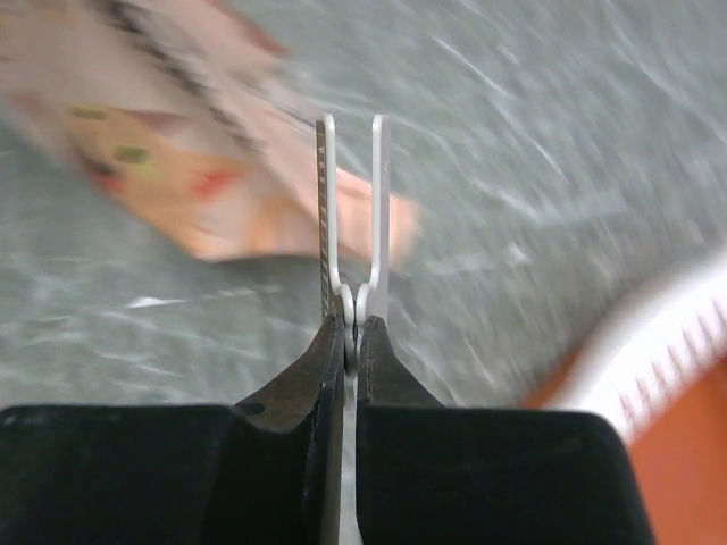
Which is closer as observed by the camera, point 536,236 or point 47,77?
point 47,77

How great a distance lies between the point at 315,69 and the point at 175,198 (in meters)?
0.18

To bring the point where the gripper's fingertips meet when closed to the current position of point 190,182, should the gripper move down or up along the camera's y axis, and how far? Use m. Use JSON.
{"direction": "up", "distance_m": 0.062}

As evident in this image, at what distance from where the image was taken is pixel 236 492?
3.7 centimetres

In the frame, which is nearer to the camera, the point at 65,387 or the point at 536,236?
the point at 65,387

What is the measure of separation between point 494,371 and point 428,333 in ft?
0.23

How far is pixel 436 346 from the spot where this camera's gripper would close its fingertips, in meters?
0.23

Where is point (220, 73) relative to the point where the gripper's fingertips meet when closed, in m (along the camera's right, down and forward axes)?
(-0.062, -0.106, 0.049)

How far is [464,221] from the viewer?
38.0cm

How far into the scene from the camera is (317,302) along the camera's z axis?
35.0 centimetres

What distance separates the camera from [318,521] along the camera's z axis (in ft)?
0.23

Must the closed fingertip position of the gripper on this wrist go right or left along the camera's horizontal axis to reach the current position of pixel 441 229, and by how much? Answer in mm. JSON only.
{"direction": "right", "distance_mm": 63}

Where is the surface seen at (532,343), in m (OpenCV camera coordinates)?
(0.141, 0.065, 0.392)

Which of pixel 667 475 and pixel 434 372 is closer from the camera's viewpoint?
pixel 434 372

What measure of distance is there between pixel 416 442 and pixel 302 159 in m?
0.20

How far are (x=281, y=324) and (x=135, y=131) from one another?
0.18 metres

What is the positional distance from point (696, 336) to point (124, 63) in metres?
0.37

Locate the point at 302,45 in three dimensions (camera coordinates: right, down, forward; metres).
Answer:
(-0.055, -0.177, 0.352)

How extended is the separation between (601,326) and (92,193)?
0.43 meters

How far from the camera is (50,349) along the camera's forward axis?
1.011ft

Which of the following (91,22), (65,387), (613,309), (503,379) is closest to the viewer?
(91,22)

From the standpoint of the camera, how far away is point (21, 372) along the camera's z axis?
0.30 metres

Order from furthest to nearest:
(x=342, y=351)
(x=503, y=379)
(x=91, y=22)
(x=503, y=379) → (x=91, y=22) → (x=342, y=351)

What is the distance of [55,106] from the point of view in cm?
21.4

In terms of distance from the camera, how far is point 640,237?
0.42 m

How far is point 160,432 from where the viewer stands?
0.03 meters

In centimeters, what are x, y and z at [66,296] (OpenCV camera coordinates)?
(-21.5, 1.9, 31.1)
